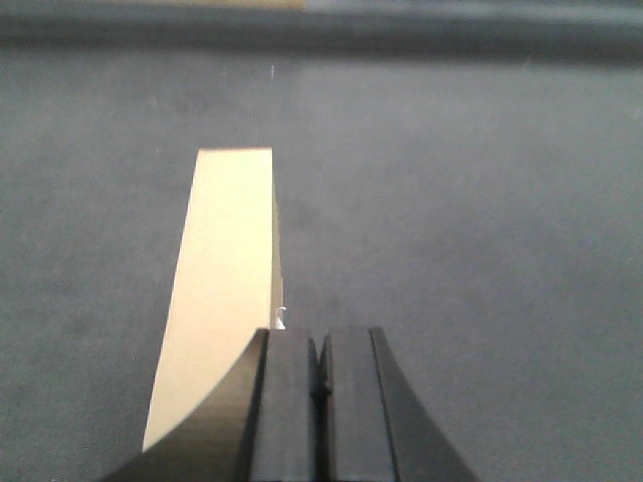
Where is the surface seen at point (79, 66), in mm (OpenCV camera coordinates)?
(-324, -218, 708)

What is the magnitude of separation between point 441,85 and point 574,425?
504mm

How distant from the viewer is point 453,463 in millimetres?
74

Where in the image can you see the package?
[225,271]

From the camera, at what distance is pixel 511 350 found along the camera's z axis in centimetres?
43.4

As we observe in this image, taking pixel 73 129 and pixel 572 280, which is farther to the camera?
pixel 73 129

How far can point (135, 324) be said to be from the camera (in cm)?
42.0

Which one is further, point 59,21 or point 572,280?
point 59,21

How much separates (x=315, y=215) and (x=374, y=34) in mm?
428

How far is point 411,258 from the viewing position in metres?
0.500

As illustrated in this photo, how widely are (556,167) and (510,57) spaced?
0.289 m

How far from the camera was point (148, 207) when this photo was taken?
518 mm

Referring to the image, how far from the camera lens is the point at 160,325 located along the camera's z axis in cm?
42.0

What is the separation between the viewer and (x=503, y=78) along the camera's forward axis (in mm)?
772

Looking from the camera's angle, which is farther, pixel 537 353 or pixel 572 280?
pixel 572 280

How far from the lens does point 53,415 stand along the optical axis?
0.364 metres

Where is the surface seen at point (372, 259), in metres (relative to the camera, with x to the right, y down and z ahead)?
(0.062, 0.038, 0.496)

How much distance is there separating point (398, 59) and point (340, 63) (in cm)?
9.8
